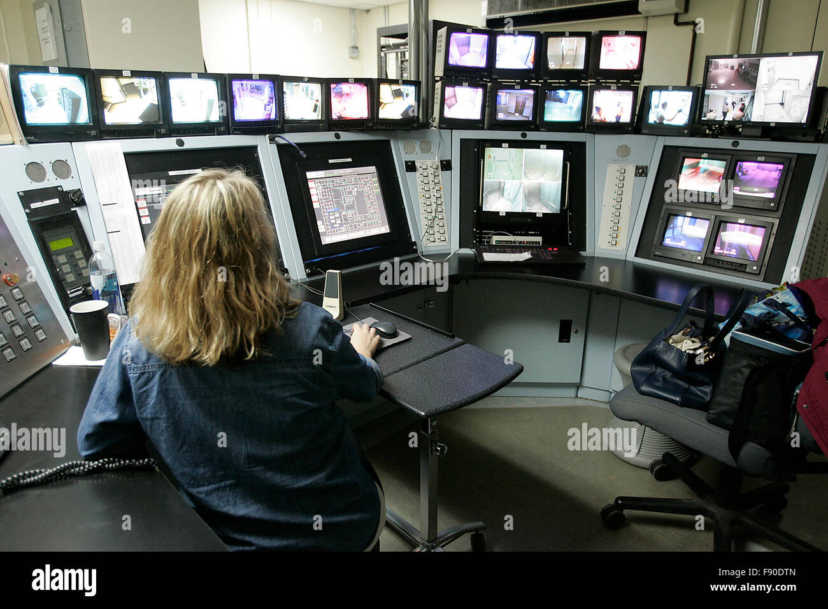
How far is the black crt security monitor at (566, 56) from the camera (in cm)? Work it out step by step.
Opposite edges: (541, 56), (590, 56)
Actual size ≈ 23.9 cm
Apparent size = 590 - 541 = 49 px
Focal length ≈ 570 px
Distance = focal length × actual size / apparent size = 570 × 23.9 / 49 = 278.0 cm
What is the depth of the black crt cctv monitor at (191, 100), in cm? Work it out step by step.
Opposite edges: (165, 104), (226, 104)
Actual size ≈ 22.8 cm
Apparent size = 226 - 165 = 61 px
Distance = focal length × actual size / apparent size = 570 × 22.8 / 61 = 213.0 cm
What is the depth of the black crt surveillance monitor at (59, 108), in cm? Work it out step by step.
Opposite edges: (13, 103), (94, 103)
Actual size ≈ 25.6 cm
Apparent size = 94 - 13 = 81 px
Distance = focal length × actual size / apparent size = 570 × 25.6 / 81 = 180.1 cm
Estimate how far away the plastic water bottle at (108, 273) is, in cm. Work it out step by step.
Opposite edges: (94, 241), (112, 313)
Actual size ≈ 24.0 cm
Apparent size = √((112 - 94)² + (313 - 241)²) = 74 px
Distance = focal length × actual size / apparent size = 570 × 24.0 / 74 = 184.9 cm
